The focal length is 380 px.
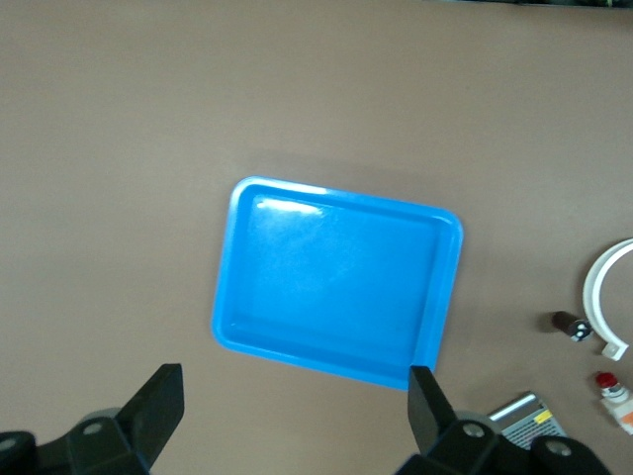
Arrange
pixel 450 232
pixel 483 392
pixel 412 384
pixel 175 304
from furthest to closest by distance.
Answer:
pixel 175 304
pixel 483 392
pixel 450 232
pixel 412 384

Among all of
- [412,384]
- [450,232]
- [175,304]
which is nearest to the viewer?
[412,384]

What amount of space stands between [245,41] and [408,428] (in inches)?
25.05

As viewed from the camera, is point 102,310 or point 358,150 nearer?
point 358,150

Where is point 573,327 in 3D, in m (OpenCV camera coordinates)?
(0.334, 0.112, 0.500)

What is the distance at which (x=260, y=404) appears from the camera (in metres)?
0.609

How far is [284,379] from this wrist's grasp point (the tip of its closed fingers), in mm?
466

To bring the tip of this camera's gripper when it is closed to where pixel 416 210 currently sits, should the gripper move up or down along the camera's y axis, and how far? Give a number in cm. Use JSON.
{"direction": "up", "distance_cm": 10.6}

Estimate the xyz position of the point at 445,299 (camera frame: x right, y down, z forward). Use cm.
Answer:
(17.6, 8.1, 53.6)

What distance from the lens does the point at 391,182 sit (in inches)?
22.01

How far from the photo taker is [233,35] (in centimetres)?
56.9

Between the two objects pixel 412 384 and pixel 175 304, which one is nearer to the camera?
pixel 412 384

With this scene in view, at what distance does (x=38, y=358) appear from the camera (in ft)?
2.131

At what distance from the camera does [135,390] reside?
63.3 cm

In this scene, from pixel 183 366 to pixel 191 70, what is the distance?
0.466 meters

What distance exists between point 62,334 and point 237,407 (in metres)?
0.322

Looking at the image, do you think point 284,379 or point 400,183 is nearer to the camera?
point 400,183

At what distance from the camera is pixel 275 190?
560 millimetres

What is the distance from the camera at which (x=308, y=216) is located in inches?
22.69

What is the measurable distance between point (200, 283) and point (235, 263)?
0.236 ft

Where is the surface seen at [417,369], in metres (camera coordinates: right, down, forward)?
(0.037, 0.048, 0.144)

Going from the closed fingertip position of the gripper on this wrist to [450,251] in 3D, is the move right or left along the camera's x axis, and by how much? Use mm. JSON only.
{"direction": "right", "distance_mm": 191}

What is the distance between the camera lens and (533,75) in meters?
0.525

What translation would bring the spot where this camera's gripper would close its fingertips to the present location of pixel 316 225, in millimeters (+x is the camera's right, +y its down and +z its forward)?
(6, -87, 412)

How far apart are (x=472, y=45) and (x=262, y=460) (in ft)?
2.312

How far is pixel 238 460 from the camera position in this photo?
62.1 cm

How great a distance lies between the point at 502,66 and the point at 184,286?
57.1 cm
